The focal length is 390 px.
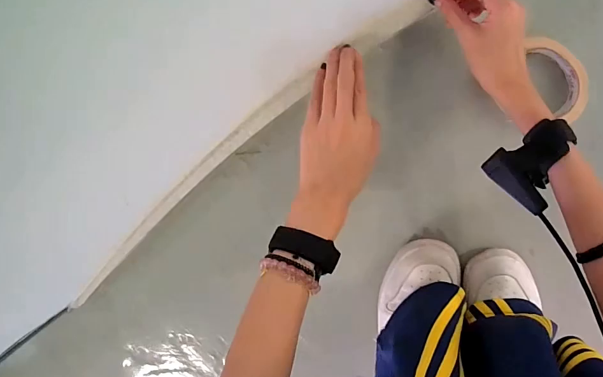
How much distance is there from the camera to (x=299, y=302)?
31.0 cm

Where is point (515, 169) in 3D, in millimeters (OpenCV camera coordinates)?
(186, -20, 306)

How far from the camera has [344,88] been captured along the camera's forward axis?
35.3 centimetres

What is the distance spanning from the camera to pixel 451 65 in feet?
1.297

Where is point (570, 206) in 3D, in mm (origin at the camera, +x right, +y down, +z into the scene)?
(218, 10, 265)

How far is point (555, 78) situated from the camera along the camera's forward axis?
0.367 metres

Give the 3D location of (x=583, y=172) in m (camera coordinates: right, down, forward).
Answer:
(0.223, -0.019, 0.254)

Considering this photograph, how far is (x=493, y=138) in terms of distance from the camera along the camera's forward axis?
0.396 m

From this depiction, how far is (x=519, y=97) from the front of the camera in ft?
0.940

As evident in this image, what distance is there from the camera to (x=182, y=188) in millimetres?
463

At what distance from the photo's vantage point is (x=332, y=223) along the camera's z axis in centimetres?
35.8

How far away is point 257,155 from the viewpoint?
0.481 meters
